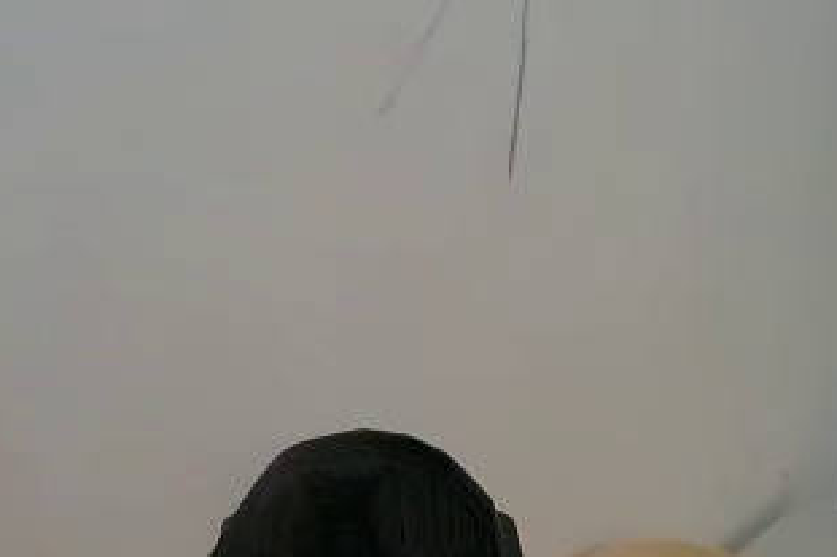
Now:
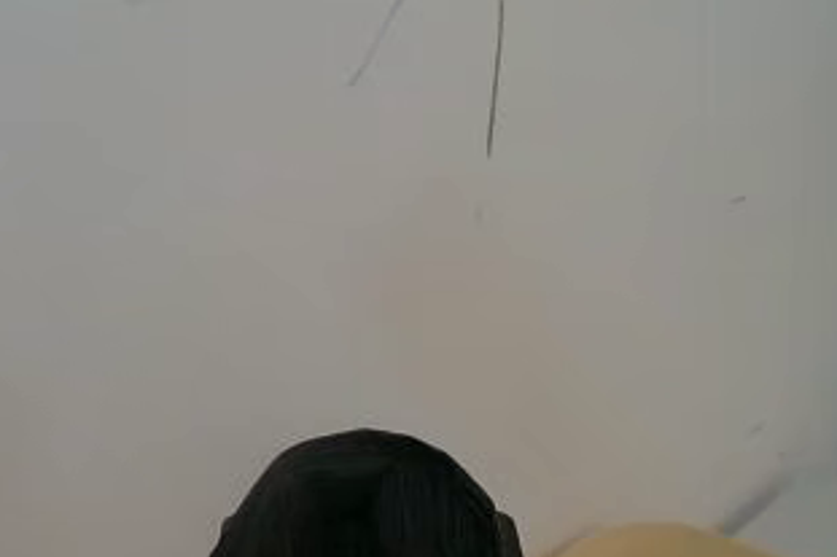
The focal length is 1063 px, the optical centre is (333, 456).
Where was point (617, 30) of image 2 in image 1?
[633, 64]
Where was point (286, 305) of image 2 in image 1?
[314, 324]
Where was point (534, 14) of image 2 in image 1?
[554, 48]
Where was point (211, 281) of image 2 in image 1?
[245, 300]
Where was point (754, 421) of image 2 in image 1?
[758, 443]
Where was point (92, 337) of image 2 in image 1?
[133, 352]
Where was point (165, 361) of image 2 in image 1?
[200, 376]
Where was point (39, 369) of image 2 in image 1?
[82, 382]
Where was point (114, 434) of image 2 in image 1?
[150, 445]
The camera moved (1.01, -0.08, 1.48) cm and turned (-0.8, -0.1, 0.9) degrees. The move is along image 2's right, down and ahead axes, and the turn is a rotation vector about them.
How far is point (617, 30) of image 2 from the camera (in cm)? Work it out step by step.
In image 1: (633, 64)
Lens distortion: small
With the camera's turn undone = (633, 64) rotated by (0.8, 0.1, -0.9) degrees = (630, 42)
Disparity in x = 630 - 617 = 13 px
Pixels from centre = 630 - 333 = 297 px
Depth = (focal length × move right - pixels from centre × move ahead) / disparity = (1063 × 1.01 - 297 × 1.48) / 13 = (1073.63 - 439.56) / 13 = 634.07 / 13 = 48.8 cm
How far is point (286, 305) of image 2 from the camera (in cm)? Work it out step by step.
In image 1: (314, 324)
Lens distortion: small
With the camera's turn undone = (314, 324) rotated by (0.8, 0.1, -0.9) degrees = (314, 309)
Disparity in x = 314 - 286 = 28 px
Pixels from centre = 314 - 333 = -19 px
Depth = (focal length × move right - pixels from centre × move ahead) / disparity = (1063 × 1.01 - (-19) × 1.48) / 28 = (1073.63 - (-28.12)) / 28 = 1101.75 / 28 = 39.3 cm
